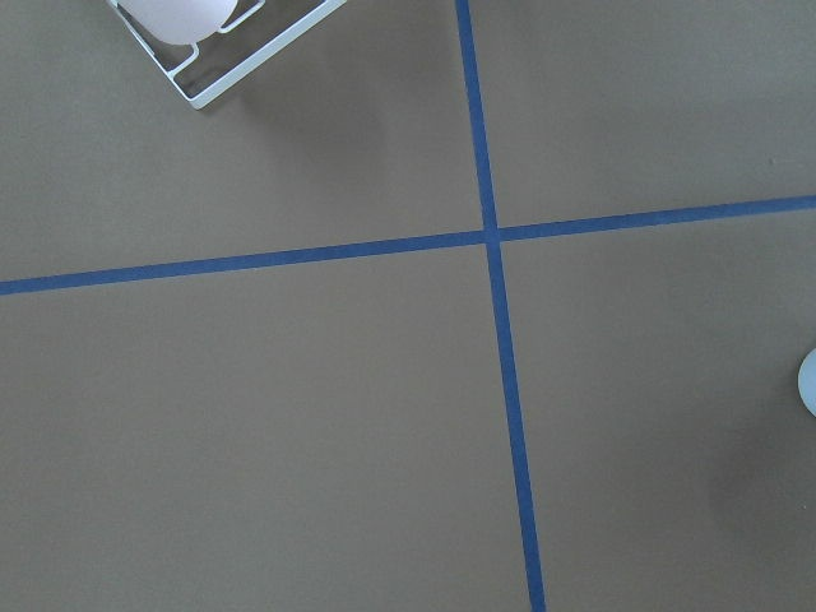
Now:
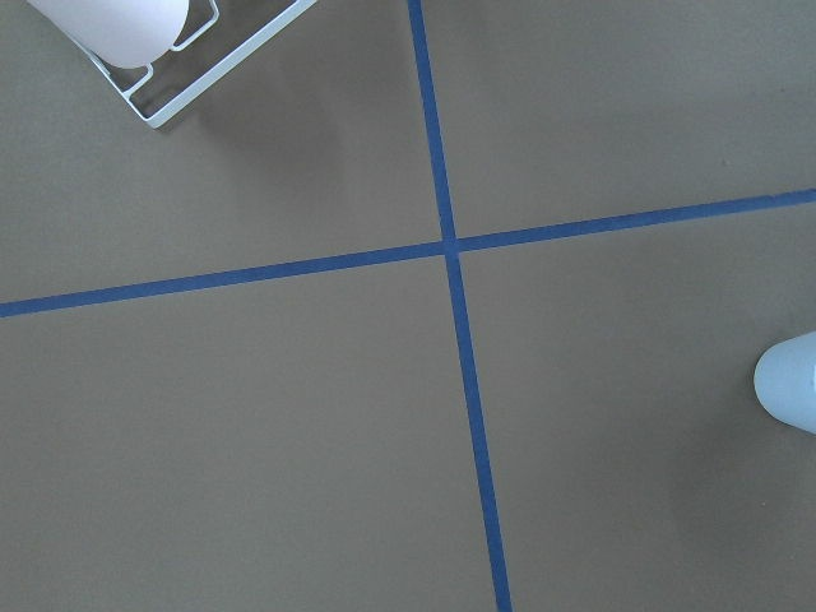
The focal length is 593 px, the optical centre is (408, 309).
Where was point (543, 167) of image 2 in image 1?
[587, 160]
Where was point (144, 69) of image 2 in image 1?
[190, 49]
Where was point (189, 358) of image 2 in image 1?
[223, 340]
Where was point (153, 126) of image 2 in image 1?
[196, 107]
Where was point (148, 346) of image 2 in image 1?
[182, 325]
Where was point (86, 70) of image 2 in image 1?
[130, 50]
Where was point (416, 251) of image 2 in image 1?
[456, 239]
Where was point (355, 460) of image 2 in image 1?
[388, 449]
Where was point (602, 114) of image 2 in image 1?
[647, 108]
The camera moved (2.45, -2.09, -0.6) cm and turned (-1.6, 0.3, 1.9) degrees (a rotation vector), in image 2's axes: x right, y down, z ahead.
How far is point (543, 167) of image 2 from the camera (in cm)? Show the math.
Same point in image 1: (587, 160)
Lens distortion: small
With the camera's turn undone = (587, 160) rotated by (1.6, -0.3, -1.9) degrees = (580, 137)
Disparity in x = 580 - 543 = 37 px
Pixels from centre = 580 - 408 = 172 px
Depth = (focal length × move right - pixels from centre × move ahead) / disparity = (593 × 2.45 - 172 × (-0.6)) / 37 = (1452.85 - (-103.2)) / 37 = 1556.05 / 37 = 42.1 cm
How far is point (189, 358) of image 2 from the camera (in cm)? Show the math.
Same point in image 1: (223, 340)
Lens distortion: small
With the camera's turn undone = (223, 340) rotated by (1.6, -0.3, -1.9) degrees = (221, 330)
Disparity in x = 221 - 189 = 32 px
Pixels from centre = 221 - 408 = -187 px
Depth = (focal length × move right - pixels from centre × move ahead) / disparity = (593 × 2.45 - (-187) × (-0.6)) / 32 = (1452.85 - 112.2) / 32 = 1340.65 / 32 = 41.9 cm
